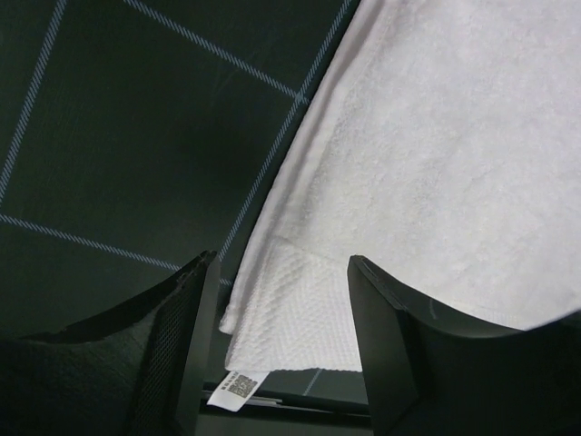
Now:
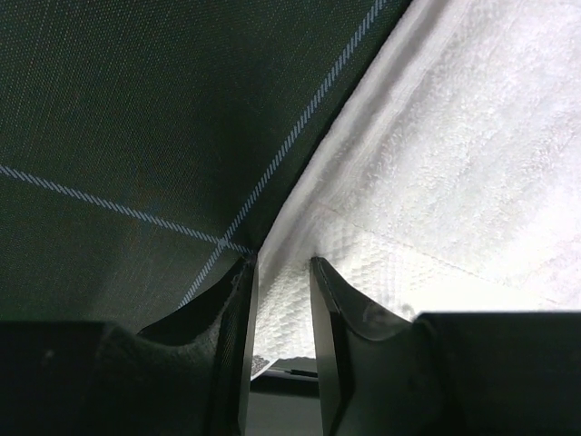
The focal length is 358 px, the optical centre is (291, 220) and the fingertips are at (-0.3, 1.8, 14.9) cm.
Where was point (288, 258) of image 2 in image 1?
[257, 281]
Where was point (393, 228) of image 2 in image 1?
[331, 250]
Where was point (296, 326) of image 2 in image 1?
[272, 341]
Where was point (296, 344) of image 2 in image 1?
[274, 357]
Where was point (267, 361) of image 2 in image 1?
[254, 382]
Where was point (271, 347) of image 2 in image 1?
[255, 363]
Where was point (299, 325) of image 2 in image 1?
[274, 340]
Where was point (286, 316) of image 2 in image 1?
[263, 333]
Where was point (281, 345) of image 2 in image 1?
[262, 360]
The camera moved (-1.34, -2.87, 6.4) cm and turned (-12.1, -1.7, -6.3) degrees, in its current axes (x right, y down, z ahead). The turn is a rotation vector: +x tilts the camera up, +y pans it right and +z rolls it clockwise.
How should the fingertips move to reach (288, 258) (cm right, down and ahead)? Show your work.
In image 1: (257, 281)
Lens distortion: small
Corrected for the turn = (257, 281) rotated by (12.1, 1.7, 6.3) degrees = (266, 201)
Shift in y = 201 - 258 = -57 px
Pixels from centre = 201 - 220 = -19 px
Depth = (focal length · move down - pixels from centre · move ahead) / shift = (358 · (-2.87) - (-19) · 6.4) / (-57) = (-1027.46 - (-121.6)) / (-57) = -905.86 / (-57) = 15.9 cm
Right of the camera = (x - centre x) · depth / focal length = (288 - 291) · 15.9 / 358 = -0.1 cm
Down from the camera = (y - centre y) · depth / focal length = (258 - 220) · 15.9 / 358 = 1.7 cm
Offset = (right, down, depth) - fingertips = (-0.1, 1.7, 15.9) - (-0.3, 1.8, 14.9) = (0.2, -0.1, 1.0) cm
Is that point where the fingertips would close? maybe
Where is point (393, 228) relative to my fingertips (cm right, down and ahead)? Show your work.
In image 1: (331, 250)
Lens distortion: small
Corrected for the turn = (331, 250) rotated by (12.1, 1.7, 6.3) degrees = (343, 179)
Shift in x = 343 - 393 = -50 px
Pixels from centre = 343 - 291 = 52 px
Depth = (focal length · move right - pixels from centre · move ahead) / shift = (358 · (-1.34) - 52 · 6.4) / (-50) = (-479.72 - 332.8) / (-50) = -812.52 / (-50) = 16.3 cm
Right of the camera = (x - centre x) · depth / focal length = (393 - 291) · 16.3 / 358 = 4.6 cm
Down from the camera = (y - centre y) · depth / focal length = (228 - 220) · 16.3 / 358 = 0.4 cm
Offset = (right, down, depth) - fingertips = (4.6, 0.4, 16.3) - (-0.3, 1.8, 14.9) = (4.9, -1.4, 1.4) cm
Is that point where the fingertips would close? no
